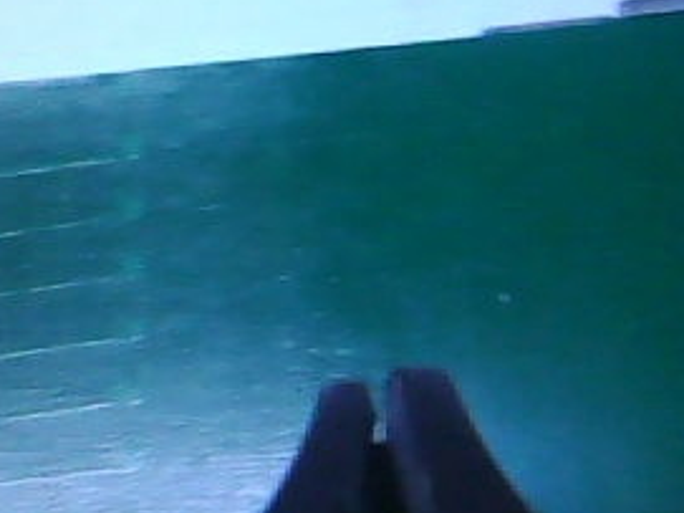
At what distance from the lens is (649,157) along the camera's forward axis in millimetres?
281

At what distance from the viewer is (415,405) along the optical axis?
110 millimetres

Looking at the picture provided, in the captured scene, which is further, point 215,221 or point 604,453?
point 215,221

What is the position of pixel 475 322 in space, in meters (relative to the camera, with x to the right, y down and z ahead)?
(0.030, 0.014, 0.278)

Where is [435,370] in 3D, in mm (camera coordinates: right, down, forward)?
(21, 25, 277)

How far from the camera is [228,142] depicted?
296mm

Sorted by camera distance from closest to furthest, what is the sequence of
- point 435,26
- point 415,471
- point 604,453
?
point 415,471 < point 604,453 < point 435,26

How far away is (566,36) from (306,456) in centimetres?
21.0

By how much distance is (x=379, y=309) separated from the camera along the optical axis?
0.282 m

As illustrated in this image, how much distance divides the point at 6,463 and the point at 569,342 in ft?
0.418

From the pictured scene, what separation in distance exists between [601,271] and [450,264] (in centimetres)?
3.4

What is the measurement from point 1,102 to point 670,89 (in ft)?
0.530

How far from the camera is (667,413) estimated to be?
0.876 ft

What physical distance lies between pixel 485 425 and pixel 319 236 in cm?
5.7

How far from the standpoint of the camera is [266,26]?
1.258 ft

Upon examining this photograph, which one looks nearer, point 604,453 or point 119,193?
point 604,453

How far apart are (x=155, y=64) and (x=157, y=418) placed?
14.2cm

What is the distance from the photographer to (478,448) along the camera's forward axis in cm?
10.1

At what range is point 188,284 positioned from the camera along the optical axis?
28.9 centimetres

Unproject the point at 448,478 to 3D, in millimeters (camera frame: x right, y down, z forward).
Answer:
(8, 16, 95)

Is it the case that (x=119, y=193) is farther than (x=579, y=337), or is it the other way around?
(x=119, y=193)

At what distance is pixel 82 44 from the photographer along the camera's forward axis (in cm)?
39.1

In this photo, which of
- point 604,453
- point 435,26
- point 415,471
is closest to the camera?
point 415,471
